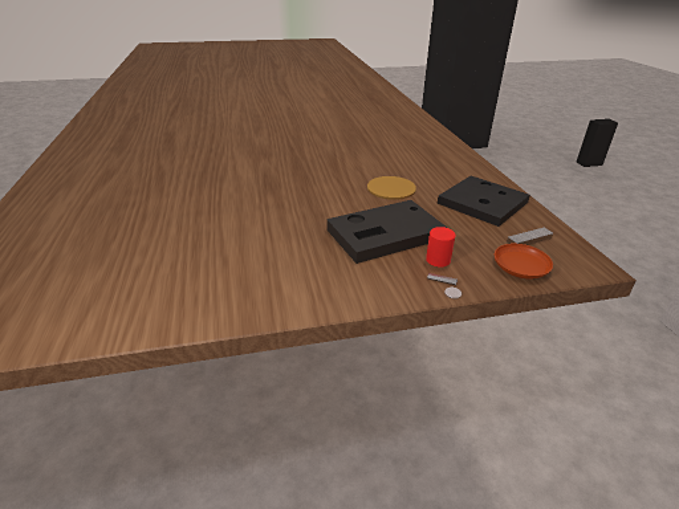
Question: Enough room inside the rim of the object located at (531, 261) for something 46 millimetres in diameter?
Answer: Yes.

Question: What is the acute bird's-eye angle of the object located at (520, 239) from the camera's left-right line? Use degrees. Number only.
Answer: 24

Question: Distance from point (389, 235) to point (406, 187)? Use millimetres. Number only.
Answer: 191

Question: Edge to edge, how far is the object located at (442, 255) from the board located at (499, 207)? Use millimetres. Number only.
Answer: 125

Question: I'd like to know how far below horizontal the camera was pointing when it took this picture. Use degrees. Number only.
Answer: 35

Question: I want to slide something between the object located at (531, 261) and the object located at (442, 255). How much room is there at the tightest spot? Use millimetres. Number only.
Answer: 57

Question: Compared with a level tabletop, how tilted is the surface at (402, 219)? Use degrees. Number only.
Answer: 0

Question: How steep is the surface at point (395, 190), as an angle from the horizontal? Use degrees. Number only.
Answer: 1

